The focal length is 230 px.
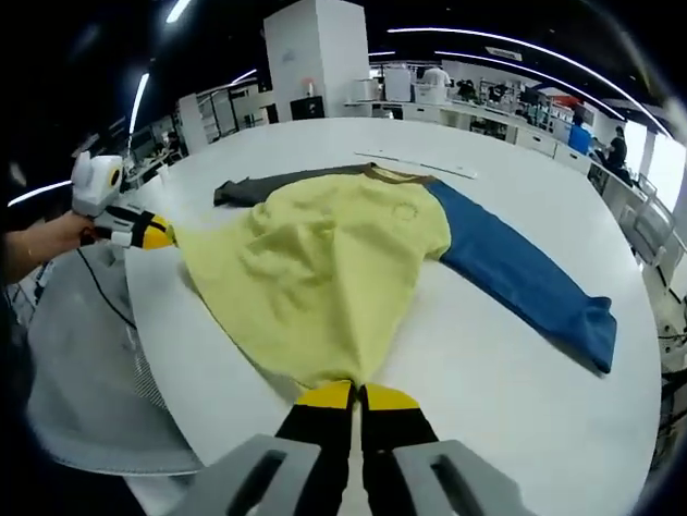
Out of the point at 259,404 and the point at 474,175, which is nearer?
the point at 259,404

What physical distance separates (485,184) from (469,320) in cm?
33.0

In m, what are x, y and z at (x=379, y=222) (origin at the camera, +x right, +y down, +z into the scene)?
(0.032, -0.032, 0.201)

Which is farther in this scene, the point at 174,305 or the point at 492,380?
the point at 174,305

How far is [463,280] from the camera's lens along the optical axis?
20.8cm

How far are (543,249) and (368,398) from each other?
307 millimetres

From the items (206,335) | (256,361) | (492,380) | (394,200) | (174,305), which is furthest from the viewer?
(394,200)

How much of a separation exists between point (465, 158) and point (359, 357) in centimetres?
57.0

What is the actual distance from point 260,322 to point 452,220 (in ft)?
0.850

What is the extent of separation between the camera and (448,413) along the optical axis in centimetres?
12.0

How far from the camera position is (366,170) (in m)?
0.429

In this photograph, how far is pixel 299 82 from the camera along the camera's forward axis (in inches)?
88.83

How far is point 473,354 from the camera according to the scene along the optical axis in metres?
0.150

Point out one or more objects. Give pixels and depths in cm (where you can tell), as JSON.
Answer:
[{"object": "blue sleeve", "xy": [527, 280], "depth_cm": 19.2}, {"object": "dark grey sleeve", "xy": [266, 187], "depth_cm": 43.2}, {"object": "white round table", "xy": [505, 400], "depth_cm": 11.5}, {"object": "thin pale strip", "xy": [424, 162], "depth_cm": 46.3}, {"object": "white pillar", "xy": [315, 57]}]

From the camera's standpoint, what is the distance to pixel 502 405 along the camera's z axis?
113 mm

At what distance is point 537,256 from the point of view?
0.217 meters

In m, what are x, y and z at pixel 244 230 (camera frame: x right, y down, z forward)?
(-0.143, -0.042, 0.310)

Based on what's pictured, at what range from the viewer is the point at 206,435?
0.384 ft
